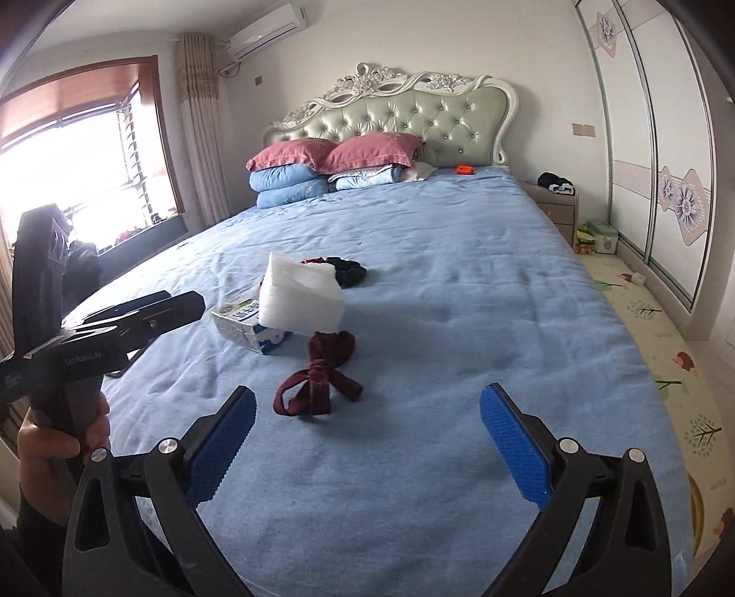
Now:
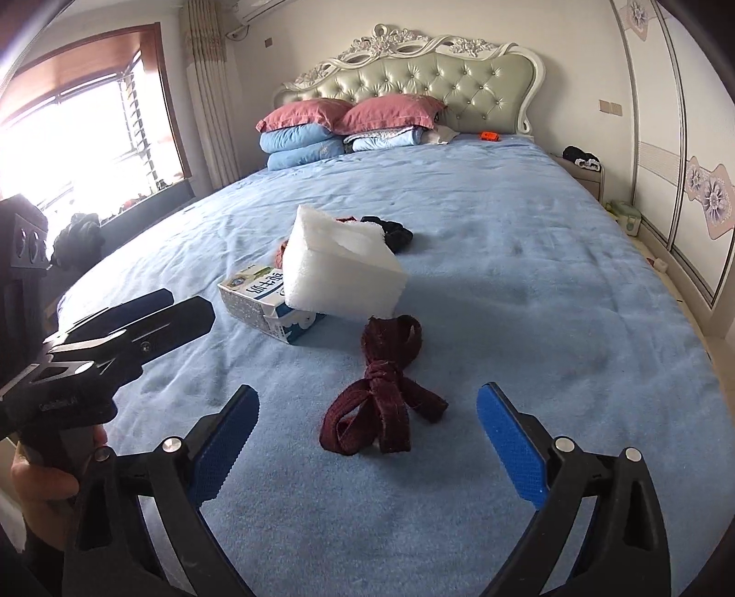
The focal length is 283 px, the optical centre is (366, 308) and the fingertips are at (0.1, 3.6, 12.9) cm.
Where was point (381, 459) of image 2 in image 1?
[312, 420]
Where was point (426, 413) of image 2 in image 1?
[349, 394]
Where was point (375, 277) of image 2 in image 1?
[323, 304]
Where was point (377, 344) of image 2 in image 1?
[317, 348]
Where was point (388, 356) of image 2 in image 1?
[324, 356]
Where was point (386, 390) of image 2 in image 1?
[318, 375]
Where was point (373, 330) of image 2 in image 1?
[315, 339]
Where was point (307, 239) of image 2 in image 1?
[272, 277]
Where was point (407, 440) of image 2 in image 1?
[328, 406]
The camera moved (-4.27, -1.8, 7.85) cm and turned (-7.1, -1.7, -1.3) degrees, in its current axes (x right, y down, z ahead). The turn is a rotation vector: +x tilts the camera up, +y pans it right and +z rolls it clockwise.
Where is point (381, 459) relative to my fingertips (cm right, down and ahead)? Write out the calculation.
In image 1: (312, 420)
Lens distortion: noticeable, but triangulation still works here
With the camera's turn undone = (312, 420) rotated by (7.1, 1.7, 1.3) degrees = (321, 380)
Shift in y = 380 − 459 = -79 px
Pixels from centre = 380 − 308 = 72 px
Depth = (focal length × move down − pixels from centre × move ahead) ÷ shift = (283 × (-1.8) − 72 × 7.85) ÷ (-79) = (-509.4 − 565.2) ÷ (-79) = -1074.6 ÷ (-79) = 13.6 cm
Right of the camera ≈ 0.8 cm
Down from the camera ≈ 8.1 cm
Offset = (right, down, depth) − fingertips = (0.8, 8.1, 13.6) − (0.1, 3.6, 12.9) = (0.7, 4.5, 0.7) cm
Is that point where the fingertips would close? no
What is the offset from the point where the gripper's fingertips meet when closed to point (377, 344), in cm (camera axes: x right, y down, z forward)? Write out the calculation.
In image 1: (317, 348)
Lens distortion: small
With the camera's turn undone = (317, 348) rotated by (7.1, 1.7, 1.3) degrees = (326, 312)
Shift in x = 326 − 377 = -51 px
Pixels from centre = 326 − 366 = -40 px
Depth = (focal length × move right − pixels from centre × move ahead) ÷ shift = (283 × (-4.27) − (-40) × 7.85) ÷ (-51) = (-1208.41 − (-314)) ÷ (-51) = -894.41 ÷ (-51) = 17.5 cm
Right of the camera = (x − centre x) × depth ÷ focal length = (377 − 366) × 17.5 ÷ 283 = 0.7 cm
Down from the camera = (y − centre y) × depth ÷ focal length = (344 − 308) × 17.5 ÷ 283 = 2.2 cm
Offset = (right, down, depth) − fingertips = (0.7, 2.2, 17.5) − (0.1, 3.6, 12.9) = (0.6, -1.4, 4.6) cm
Is that point where the fingertips would close? no
